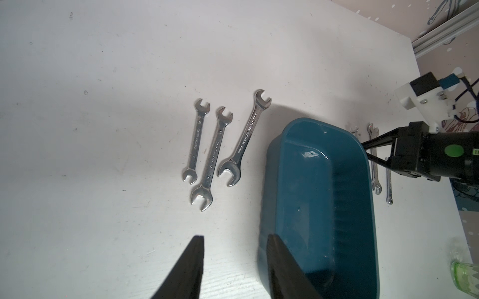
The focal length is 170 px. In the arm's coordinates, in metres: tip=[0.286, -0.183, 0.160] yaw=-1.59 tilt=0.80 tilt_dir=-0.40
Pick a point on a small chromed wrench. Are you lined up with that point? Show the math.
Small chromed wrench: at (202, 191)
Where the gripper would land if it went straight down: (199, 214)
Gap right in the image ≈ 0.002 m
Gap up in the image ≈ 0.029 m
Image right, in the arm's axes = (cos(yaw), sin(yaw)) = (cos(-1.59), sin(-1.59)) = (-0.019, -1.000)
Image up, in the arm's axes = (-sin(yaw), cos(yaw)) = (1.000, -0.019)
Move = gap right × image right + gap up × image up = 0.002 × (-0.019, -1.000) + 0.029 × (1.000, -0.019) = (0.029, -0.003) m
Target = tip + move = (0.286, -0.183) + (0.029, -0.003) = (0.315, -0.186) m
Distance to move = √(0.029² + (-0.003)²) = 0.029 m
Lined up (within 0.02 m)? 0.029 ≥ 0.02, so no
